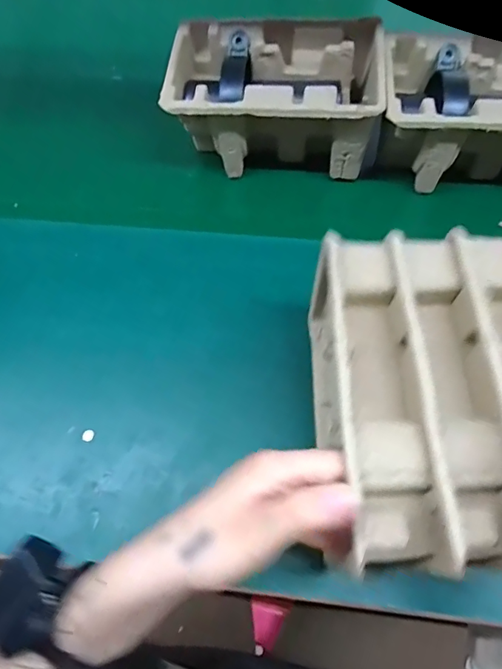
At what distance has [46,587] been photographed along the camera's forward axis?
0.860ft

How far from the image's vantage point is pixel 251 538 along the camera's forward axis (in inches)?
8.81

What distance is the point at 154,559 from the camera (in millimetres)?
246

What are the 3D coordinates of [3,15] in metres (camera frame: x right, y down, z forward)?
(-0.469, -0.606, 0.860)

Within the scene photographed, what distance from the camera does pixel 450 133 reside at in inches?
17.60

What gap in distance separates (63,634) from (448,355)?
0.303 metres

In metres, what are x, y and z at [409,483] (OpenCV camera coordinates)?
(0.093, 0.087, 0.265)

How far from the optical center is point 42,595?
0.849 feet

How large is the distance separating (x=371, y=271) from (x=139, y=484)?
268 millimetres

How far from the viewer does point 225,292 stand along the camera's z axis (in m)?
0.500

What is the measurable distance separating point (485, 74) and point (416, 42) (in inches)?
3.20

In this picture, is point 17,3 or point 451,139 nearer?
point 451,139

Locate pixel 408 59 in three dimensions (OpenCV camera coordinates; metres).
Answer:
(0.173, -0.303, 0.500)

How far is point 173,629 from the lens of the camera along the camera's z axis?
459mm

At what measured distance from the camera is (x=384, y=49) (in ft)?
1.558

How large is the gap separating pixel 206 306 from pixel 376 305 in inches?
8.47

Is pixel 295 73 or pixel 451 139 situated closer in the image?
pixel 451 139

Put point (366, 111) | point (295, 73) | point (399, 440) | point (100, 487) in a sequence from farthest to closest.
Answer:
point (295, 73) > point (366, 111) > point (100, 487) > point (399, 440)

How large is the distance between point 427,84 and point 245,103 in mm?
218

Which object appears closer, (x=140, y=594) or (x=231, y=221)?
(x=140, y=594)

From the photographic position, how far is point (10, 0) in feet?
2.757

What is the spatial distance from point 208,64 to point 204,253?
9.11 inches

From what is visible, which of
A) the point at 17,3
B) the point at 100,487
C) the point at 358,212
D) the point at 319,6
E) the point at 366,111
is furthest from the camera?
the point at 17,3
